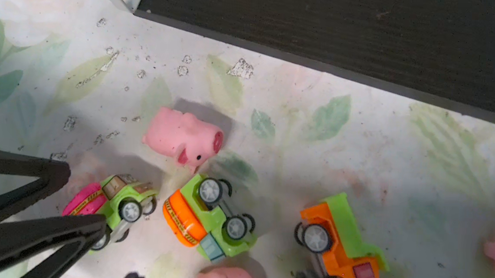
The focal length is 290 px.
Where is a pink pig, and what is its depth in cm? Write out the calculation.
Location: (183, 137)
Edge pixels: (152, 119), (214, 155)
Apparent span = √((214 − 152)² + (155 − 119)²) = 72 px
Actual span ≈ 4.3 cm
Distance from the camera = focal length × actual span ÷ apparent span = 290 × 4.3 ÷ 72 = 17.3 cm
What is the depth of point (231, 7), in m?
0.201
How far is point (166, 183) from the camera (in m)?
0.191
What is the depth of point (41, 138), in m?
0.219
